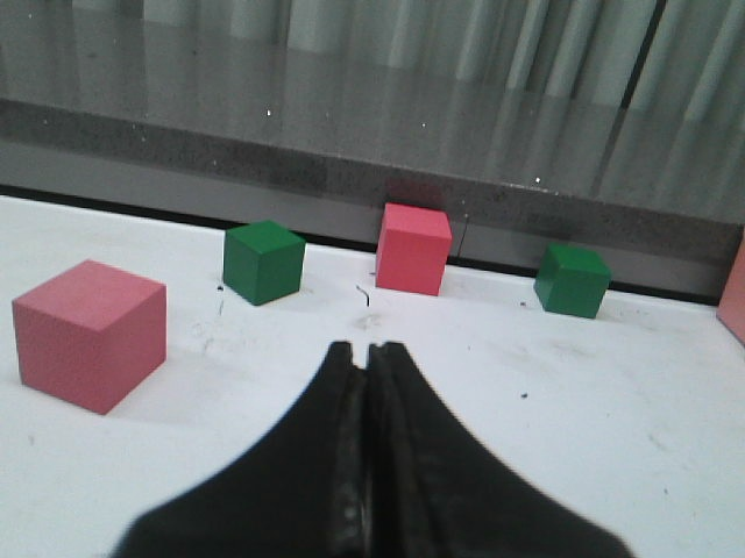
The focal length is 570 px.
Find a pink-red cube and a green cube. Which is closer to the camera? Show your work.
Pink-red cube: at (91, 324), depth ≈ 31.4 cm
Green cube: at (262, 255), depth ≈ 44.3 cm
Compare the depths: 31.4 < 44.3
Closer: pink-red cube
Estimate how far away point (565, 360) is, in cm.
46.8
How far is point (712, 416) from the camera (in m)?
0.43
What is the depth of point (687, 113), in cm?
114.6
